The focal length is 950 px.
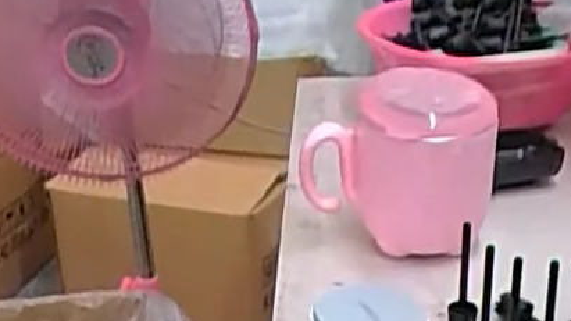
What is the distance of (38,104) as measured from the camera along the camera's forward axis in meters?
1.121

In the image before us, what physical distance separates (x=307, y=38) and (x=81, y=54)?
739 mm

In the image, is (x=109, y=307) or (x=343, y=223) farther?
(x=109, y=307)

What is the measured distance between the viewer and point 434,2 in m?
0.772

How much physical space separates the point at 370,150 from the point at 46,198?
133.2 centimetres

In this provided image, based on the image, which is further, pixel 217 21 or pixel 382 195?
pixel 217 21

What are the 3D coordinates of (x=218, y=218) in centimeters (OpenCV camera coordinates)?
(-11.4, 9.9, 161.3)

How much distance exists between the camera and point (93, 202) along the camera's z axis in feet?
5.642

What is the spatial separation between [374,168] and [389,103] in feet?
0.179

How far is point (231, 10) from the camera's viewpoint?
3.346ft

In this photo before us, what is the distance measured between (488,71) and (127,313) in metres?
0.550

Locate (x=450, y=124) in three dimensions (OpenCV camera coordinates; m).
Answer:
(0.090, -0.019, 0.522)

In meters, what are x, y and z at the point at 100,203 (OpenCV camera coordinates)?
(-0.334, 0.078, 1.706)

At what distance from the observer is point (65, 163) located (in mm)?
1139

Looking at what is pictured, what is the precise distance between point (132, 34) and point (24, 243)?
996 millimetres

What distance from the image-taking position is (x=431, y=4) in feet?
2.527

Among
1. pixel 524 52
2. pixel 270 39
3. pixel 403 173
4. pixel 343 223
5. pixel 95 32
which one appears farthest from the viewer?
pixel 270 39

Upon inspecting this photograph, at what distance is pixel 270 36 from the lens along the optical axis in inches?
68.34

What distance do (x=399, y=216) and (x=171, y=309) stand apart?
0.562 metres

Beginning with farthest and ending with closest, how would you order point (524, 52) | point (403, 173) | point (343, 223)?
point (524, 52) → point (343, 223) → point (403, 173)

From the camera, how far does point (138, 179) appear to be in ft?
3.724

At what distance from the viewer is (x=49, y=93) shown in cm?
109.1

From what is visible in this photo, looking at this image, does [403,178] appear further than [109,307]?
No
